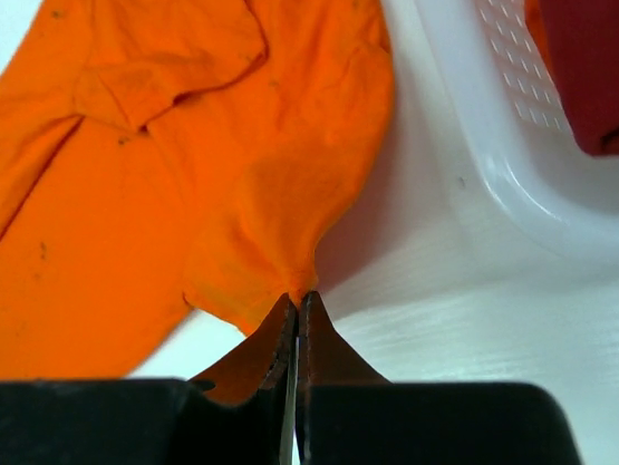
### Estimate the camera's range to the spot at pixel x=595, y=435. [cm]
19.5 centimetres

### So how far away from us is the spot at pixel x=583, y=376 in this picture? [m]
0.197 metres

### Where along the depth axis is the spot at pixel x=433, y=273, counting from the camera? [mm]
232 millimetres

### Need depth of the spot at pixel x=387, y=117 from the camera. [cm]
23.3 centimetres

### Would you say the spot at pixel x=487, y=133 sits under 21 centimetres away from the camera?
Yep

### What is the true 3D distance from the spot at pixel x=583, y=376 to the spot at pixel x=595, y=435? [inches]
1.1 inches

